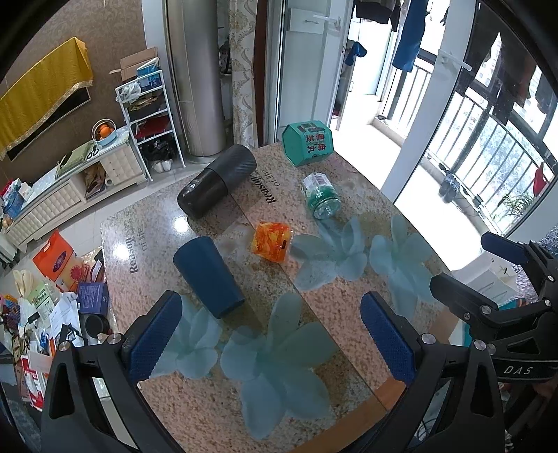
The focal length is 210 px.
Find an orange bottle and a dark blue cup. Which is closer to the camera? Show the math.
Orange bottle: pixel (272, 240), depth ~ 32.3 cm
Dark blue cup: pixel (208, 275), depth ~ 28.7 cm
Depths: 28.7 < 32.3
Closer: dark blue cup
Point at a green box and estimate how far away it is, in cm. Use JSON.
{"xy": [307, 143], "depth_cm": 43.8}
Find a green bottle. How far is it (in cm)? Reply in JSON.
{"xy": [321, 200], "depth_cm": 37.7}
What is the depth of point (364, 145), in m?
1.892
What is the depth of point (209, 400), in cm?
23.6
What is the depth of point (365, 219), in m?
0.432
